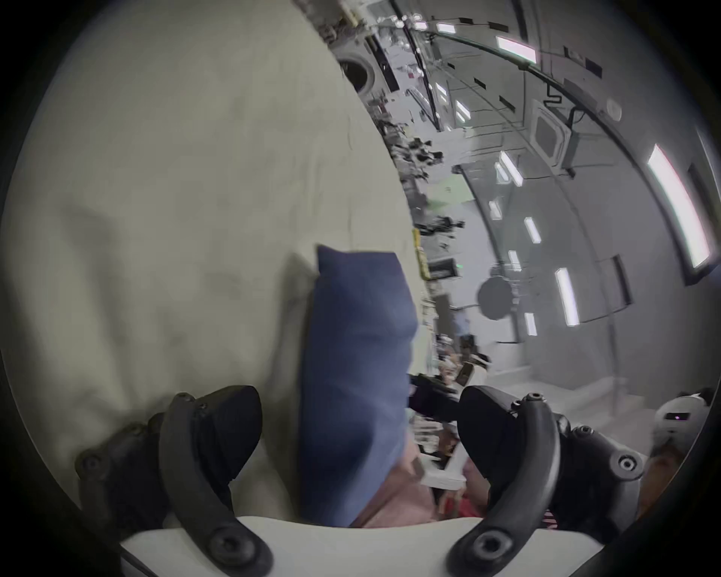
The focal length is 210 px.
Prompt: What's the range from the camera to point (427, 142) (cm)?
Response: About 487.6cm

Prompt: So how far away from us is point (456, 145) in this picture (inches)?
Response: About 220.4in

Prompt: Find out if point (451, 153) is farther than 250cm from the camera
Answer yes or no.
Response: Yes

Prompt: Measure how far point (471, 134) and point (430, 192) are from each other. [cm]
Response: About 306.7cm

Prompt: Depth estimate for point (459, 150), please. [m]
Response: About 5.746m

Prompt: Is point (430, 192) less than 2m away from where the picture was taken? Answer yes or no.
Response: No

